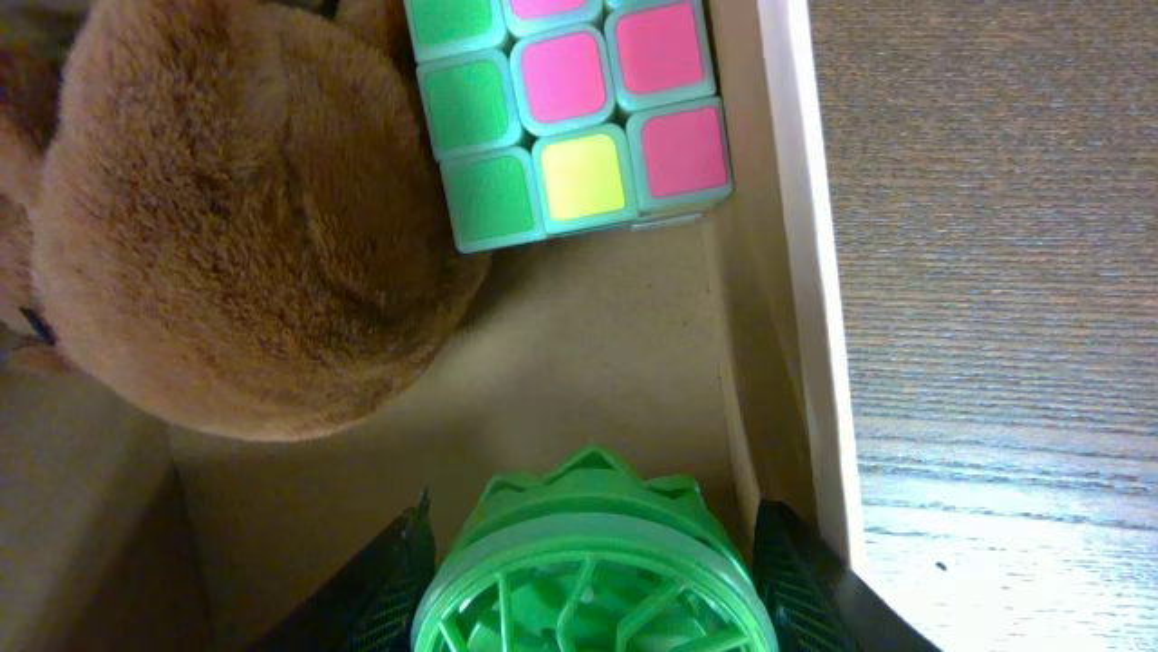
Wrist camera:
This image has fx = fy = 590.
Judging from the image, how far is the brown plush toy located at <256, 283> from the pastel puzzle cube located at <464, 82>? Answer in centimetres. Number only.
5.5
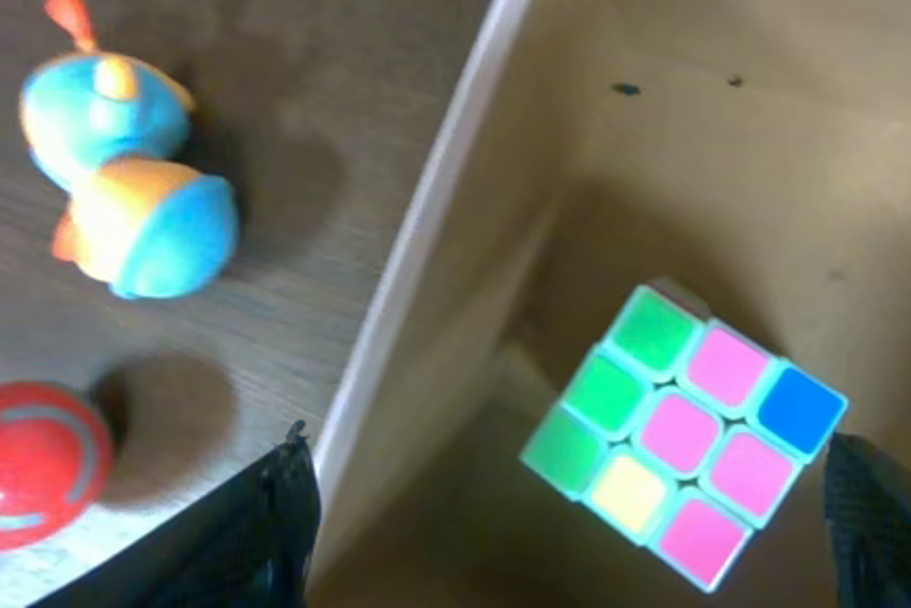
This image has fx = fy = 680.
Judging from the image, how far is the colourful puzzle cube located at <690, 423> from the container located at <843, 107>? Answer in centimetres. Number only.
12.1
